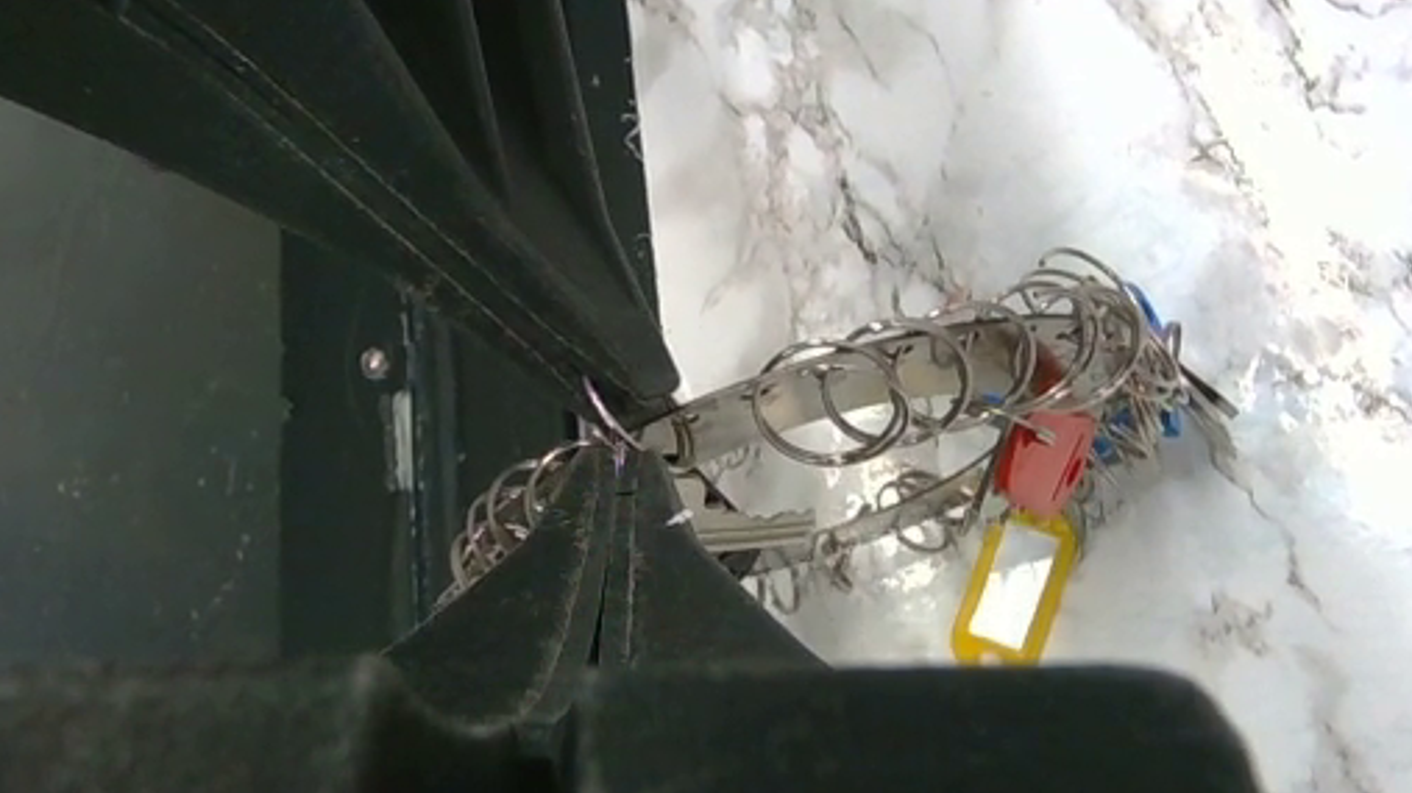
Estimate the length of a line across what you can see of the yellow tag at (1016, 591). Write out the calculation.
True size ≈ 2.2 cm
Edge pixels: (973, 576), (1056, 606)
Size in the image = √((1056 - 973)² + (606 - 576)²) = 88 px
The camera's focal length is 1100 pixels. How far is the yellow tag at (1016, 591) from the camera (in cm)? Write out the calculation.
Depth = focal length · true size / size in the image = 1100 · 2.2 / 88 = 27.5 cm
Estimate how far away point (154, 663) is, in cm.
41.5
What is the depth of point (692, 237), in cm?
35.4
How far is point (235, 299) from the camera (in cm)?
44.5
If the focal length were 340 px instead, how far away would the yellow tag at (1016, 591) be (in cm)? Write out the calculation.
Depth = focal length · true size / size in the image = 340 · 2.2 / 88 = 8.5 cm
